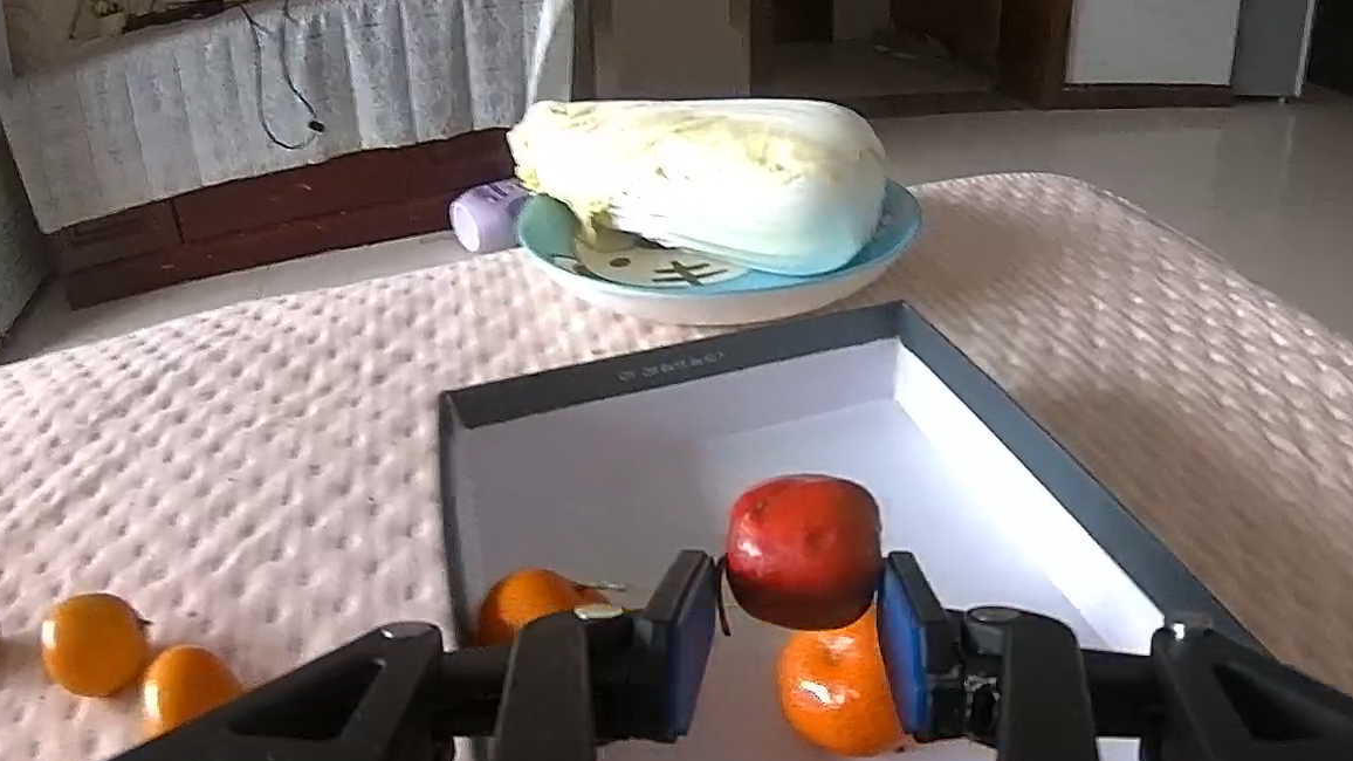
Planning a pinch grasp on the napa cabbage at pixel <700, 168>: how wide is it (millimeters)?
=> 76 millimeters
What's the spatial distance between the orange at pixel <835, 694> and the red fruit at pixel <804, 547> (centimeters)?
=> 6.6 centimeters
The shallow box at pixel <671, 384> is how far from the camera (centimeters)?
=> 30.4 centimeters
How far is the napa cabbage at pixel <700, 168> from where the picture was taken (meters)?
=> 0.398 meters
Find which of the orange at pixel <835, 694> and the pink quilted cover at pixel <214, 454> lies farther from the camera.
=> the pink quilted cover
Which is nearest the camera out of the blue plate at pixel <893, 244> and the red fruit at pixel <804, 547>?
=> the red fruit
